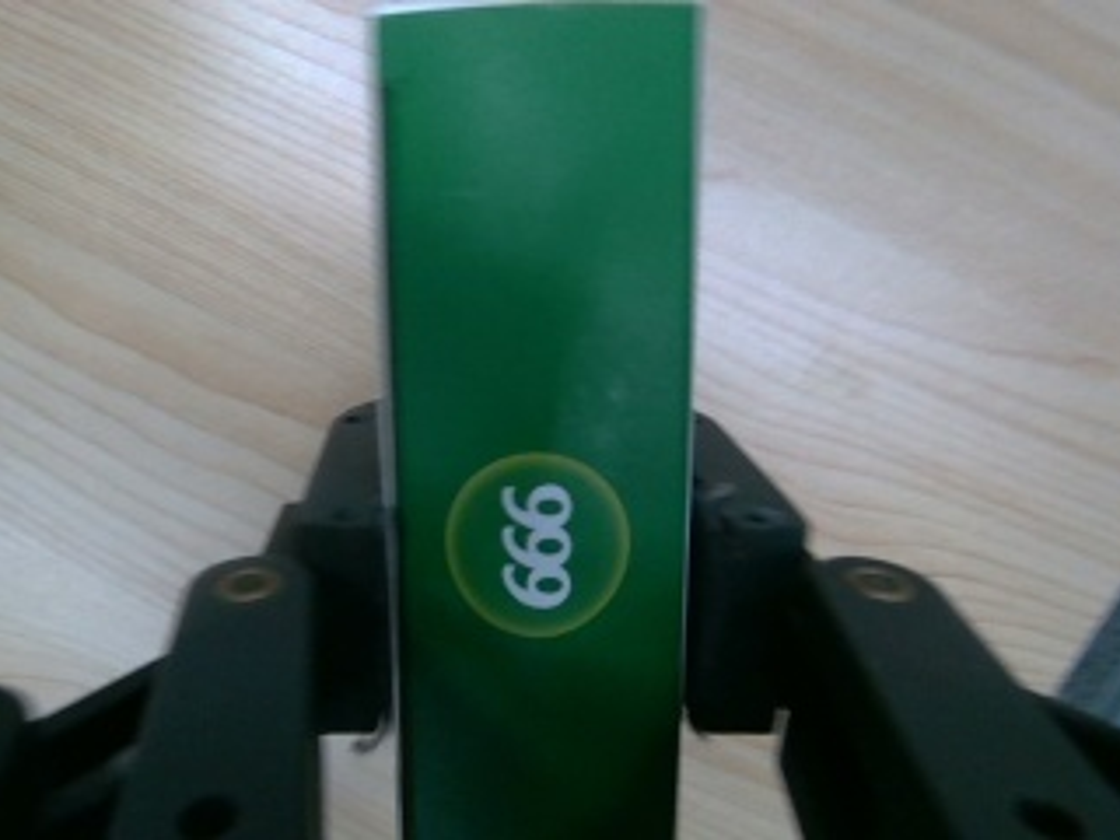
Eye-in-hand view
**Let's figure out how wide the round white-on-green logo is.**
2 cm.

